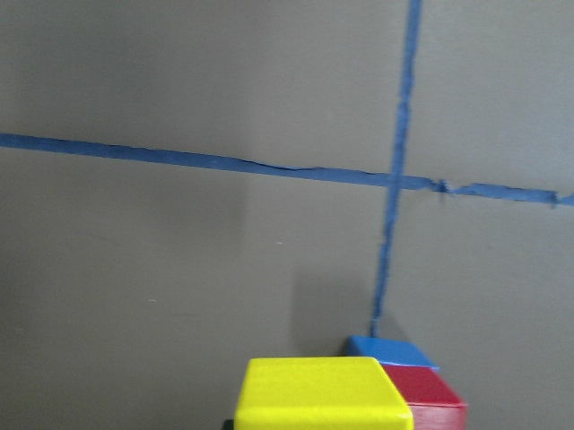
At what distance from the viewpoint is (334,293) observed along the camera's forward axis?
311 millimetres

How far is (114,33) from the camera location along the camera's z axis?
0.293 meters

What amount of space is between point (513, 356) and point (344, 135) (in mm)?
214

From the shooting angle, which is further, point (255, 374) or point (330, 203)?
point (330, 203)

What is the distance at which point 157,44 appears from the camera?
0.965 feet

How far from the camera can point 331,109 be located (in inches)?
11.91

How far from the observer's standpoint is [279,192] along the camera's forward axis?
30.5 centimetres

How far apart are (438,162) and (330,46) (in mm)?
116

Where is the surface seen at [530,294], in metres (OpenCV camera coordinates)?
(0.186, 0.059, 0.317)

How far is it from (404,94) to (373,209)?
0.087m

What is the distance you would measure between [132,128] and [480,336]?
301 millimetres

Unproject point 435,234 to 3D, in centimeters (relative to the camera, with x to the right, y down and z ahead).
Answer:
(11.1, 1.3, 31.2)

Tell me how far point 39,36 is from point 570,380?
472 millimetres

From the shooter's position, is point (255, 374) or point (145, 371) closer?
point (255, 374)

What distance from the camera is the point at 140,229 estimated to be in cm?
30.2

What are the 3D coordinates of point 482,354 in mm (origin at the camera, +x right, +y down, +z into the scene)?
(150, 105, 318)

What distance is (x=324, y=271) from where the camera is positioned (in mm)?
310

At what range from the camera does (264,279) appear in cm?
30.8

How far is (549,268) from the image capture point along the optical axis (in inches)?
12.47

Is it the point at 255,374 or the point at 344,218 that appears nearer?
the point at 255,374
